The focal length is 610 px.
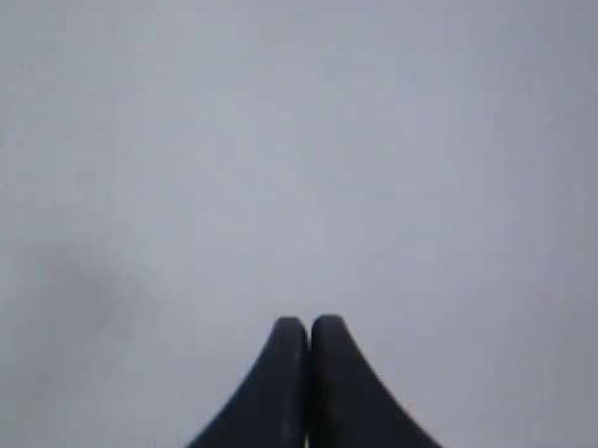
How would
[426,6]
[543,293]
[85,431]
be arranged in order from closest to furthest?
1. [426,6]
2. [543,293]
3. [85,431]

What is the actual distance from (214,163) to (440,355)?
335mm

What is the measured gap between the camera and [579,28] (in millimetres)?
635

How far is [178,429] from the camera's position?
2.444 feet

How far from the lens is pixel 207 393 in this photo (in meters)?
0.73

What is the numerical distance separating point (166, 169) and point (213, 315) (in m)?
0.18

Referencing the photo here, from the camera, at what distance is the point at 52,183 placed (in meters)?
0.71

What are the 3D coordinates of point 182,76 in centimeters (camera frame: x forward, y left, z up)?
(67.5, 12.9, 16.3)

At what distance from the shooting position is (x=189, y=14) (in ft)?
2.17

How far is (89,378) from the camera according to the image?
741mm

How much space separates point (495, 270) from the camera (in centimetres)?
68.8

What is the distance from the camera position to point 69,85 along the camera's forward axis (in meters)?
0.69

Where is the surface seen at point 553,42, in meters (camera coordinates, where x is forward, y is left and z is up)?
(0.640, -0.269, 0.191)

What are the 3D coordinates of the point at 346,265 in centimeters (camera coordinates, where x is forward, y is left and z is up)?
(69.8, -5.4, -4.7)

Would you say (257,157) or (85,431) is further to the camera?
(85,431)

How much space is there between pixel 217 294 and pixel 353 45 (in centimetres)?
31.9

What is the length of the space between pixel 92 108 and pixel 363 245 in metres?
0.34

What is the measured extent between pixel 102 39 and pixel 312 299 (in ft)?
1.22

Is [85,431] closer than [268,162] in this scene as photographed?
No

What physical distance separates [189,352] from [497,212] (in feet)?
1.26

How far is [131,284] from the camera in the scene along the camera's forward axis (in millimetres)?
720

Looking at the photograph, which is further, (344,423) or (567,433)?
(567,433)

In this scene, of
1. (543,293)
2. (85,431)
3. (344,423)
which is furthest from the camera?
(85,431)
